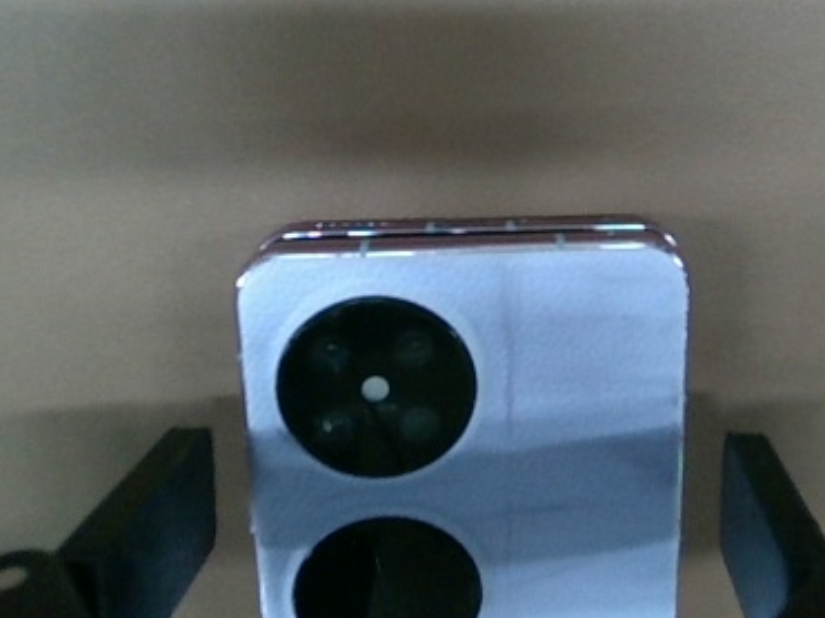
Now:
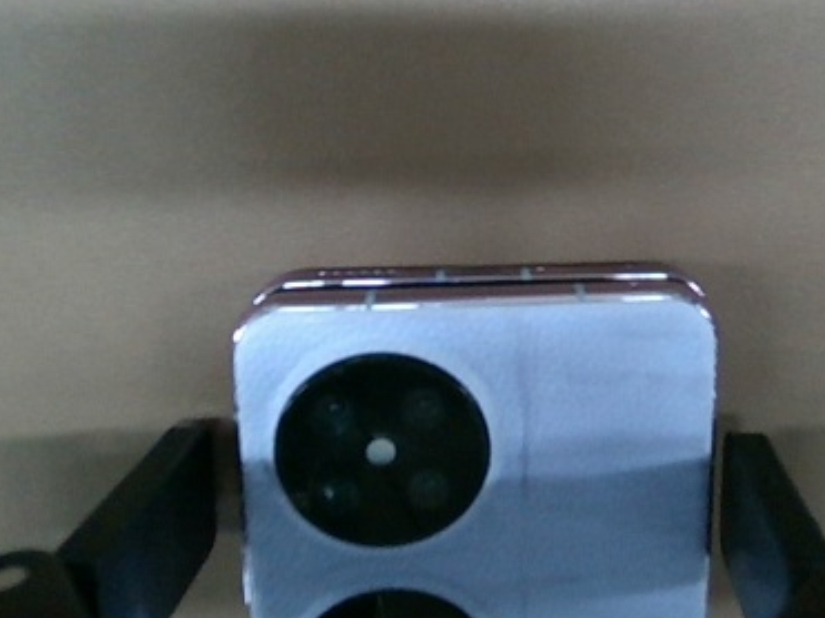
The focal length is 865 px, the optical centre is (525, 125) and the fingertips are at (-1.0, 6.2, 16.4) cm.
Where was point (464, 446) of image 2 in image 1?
[452, 383]
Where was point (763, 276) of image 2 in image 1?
[736, 231]
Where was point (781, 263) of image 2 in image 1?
[753, 219]
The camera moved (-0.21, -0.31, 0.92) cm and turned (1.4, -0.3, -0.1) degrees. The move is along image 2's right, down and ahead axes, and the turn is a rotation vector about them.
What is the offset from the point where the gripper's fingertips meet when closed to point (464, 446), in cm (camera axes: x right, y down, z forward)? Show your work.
Same point in image 1: (452, 383)
Lens distortion: small
Corrected for the turn = (452, 383) rotated by (-1.4, 0.3, 0.1) degrees = (456, 406)
Disparity in y = 406 - 446 = -40 px
Pixels from centre = 406 - 125 = 281 px
Depth = (focal length · move down - pixels from centre · move ahead) / disparity = (865 · (-0.31) - 281 · 0.92) / (-40) = (-268.15 - 258.52) / (-40) = -526.67 / (-40) = 13.2 cm
Right of the camera = (x - centre x) · depth / focal length = (464 - 525) · 13.2 / 865 = -0.9 cm
Down from the camera = (y - centre y) · depth / focal length = (446 - 125) · 13.2 / 865 = 4.9 cm
From the fingertips = (right, down, depth) - fingertips = (-0.9, 4.9, 13.2) - (-1.0, 6.2, 16.4) = (0.1, -1.3, -3.2) cm
Between the fingers? maybe
